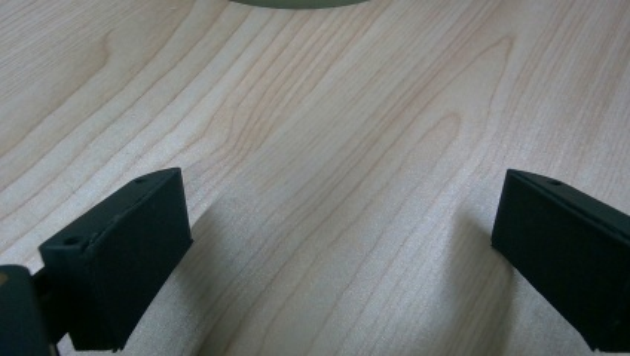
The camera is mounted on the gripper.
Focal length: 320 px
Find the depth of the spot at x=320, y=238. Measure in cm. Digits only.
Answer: 9.8
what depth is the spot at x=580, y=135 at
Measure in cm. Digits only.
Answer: 11.3
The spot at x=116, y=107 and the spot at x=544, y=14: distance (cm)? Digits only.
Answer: 17.9
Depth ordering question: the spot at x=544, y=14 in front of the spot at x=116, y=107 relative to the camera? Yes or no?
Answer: no
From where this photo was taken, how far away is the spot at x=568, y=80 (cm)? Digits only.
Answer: 12.4
